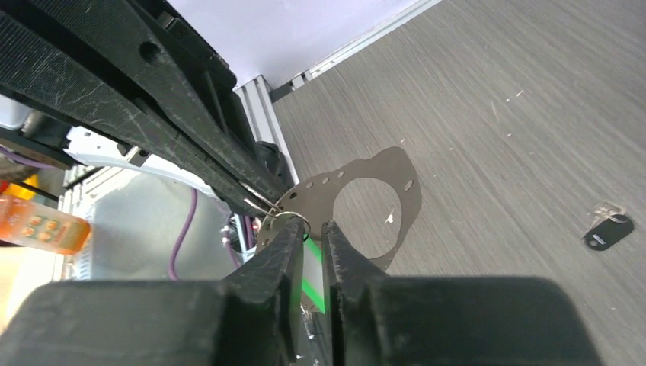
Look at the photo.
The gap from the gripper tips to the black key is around 0.366 metres.
